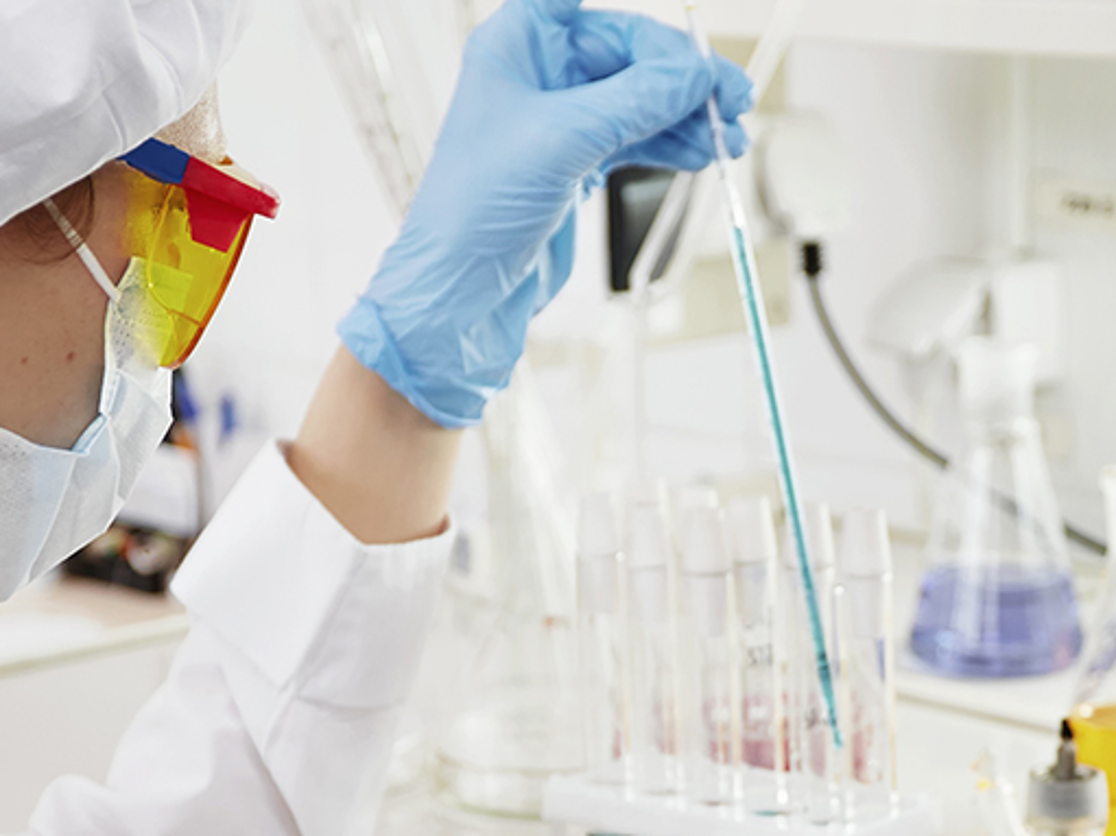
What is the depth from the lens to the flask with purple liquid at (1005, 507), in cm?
199.5
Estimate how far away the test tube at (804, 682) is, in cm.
140.0
